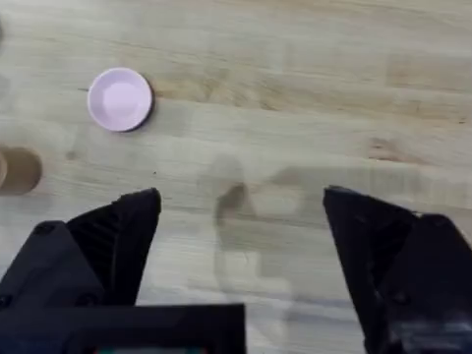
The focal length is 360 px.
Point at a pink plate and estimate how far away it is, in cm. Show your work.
Location: (120, 98)
Edge pixels: (88, 99), (152, 99)
Apparent size = 152 - 88 = 64 px
True size ≈ 8.0 cm
Distance from the camera = focal length × true size / apparent size = 360 × 8.0 / 64 = 45.0 cm
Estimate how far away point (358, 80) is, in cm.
44.2
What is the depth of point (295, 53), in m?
0.447
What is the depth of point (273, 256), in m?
0.432
